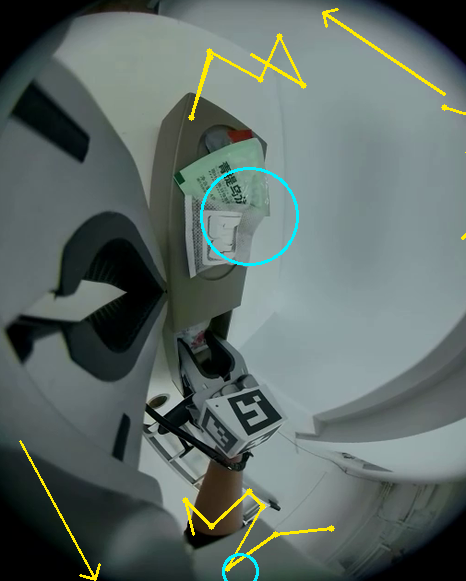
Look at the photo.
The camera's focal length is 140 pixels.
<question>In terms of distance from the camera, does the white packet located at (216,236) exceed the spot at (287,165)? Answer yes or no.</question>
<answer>no</answer>
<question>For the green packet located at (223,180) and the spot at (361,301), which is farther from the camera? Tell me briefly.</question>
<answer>The spot at (361,301), by depth.</answer>
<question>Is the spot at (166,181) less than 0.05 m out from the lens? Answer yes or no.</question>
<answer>no</answer>
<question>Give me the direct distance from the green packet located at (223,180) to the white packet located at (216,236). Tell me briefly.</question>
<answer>I'd say 0.057 m.</answer>
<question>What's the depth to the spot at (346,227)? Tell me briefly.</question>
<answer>I'd estimate 0.254 m.</answer>
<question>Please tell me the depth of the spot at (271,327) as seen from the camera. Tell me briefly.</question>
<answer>0.649 m.</answer>
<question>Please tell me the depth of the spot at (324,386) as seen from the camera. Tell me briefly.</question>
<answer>Around 0.572 m.</answer>
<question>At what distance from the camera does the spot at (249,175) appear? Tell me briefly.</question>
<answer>Around 0.116 m.</answer>
